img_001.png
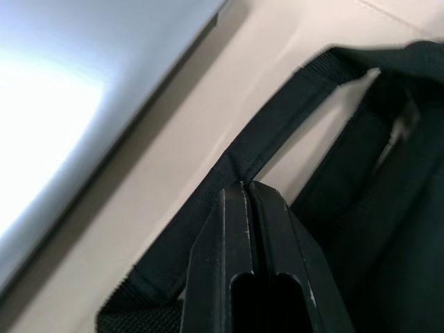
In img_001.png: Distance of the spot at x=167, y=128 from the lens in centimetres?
About 11.5 cm.

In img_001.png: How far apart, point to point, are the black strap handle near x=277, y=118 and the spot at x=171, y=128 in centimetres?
About 4.4 cm.

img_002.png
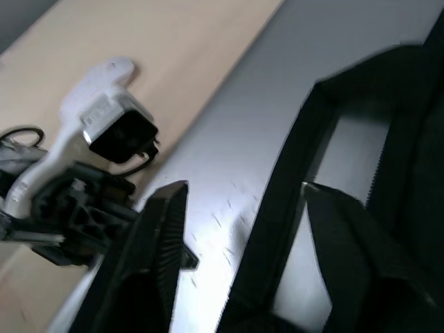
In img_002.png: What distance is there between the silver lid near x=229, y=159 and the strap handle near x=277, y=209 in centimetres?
About 4.3 cm.

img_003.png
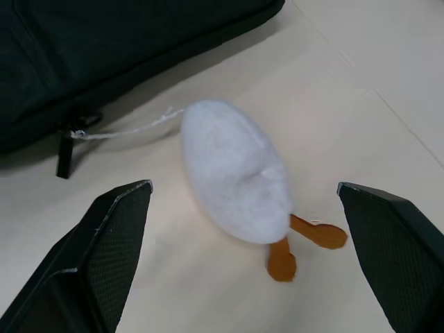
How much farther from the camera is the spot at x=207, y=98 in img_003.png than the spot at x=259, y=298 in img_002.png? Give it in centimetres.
8.2 cm.

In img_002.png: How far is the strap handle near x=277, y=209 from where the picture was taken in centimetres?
About 12.7 cm.

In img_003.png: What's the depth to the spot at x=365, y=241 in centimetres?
About 8.4 cm.

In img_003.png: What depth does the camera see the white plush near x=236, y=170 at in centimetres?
About 13.9 cm.

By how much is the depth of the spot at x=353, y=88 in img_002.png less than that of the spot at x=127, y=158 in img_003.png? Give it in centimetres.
2.3 cm.

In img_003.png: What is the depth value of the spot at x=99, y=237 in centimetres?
About 6.2 cm.

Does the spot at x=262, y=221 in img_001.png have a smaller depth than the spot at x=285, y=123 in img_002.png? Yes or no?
Yes.

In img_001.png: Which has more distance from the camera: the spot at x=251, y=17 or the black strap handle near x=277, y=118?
The spot at x=251, y=17.

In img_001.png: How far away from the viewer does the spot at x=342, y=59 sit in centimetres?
About 10.7 cm.

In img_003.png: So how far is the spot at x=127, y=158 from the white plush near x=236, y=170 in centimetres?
About 6.9 cm.

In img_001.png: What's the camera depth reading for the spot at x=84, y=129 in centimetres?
About 8.9 cm.

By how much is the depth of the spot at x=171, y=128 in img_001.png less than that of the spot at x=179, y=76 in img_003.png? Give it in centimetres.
8.0 cm.

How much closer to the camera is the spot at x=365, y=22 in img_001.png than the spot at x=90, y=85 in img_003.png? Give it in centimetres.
2.3 cm.

